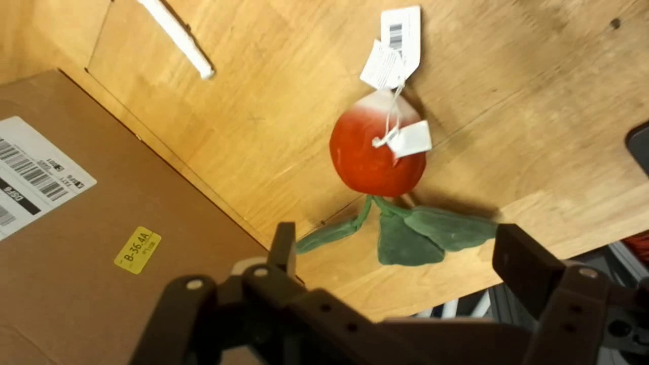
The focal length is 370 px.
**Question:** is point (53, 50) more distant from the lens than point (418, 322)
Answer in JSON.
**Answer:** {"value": true}

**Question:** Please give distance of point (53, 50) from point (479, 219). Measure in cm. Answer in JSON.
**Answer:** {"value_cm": 49.3}

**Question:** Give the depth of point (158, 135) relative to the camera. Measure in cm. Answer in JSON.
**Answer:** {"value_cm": 43.4}

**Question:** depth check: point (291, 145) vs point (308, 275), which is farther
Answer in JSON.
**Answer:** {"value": "point (308, 275)"}

